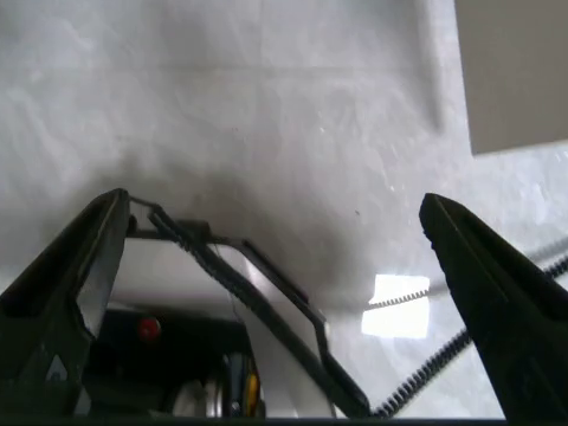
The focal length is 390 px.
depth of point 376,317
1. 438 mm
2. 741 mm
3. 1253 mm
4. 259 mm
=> 2
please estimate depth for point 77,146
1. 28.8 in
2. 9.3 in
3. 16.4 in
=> 1
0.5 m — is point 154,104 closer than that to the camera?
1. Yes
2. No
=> 2
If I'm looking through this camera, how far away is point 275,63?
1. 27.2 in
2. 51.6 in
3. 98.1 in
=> 1
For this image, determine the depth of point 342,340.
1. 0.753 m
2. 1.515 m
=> 1
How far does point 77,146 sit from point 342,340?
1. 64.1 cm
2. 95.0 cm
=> 1
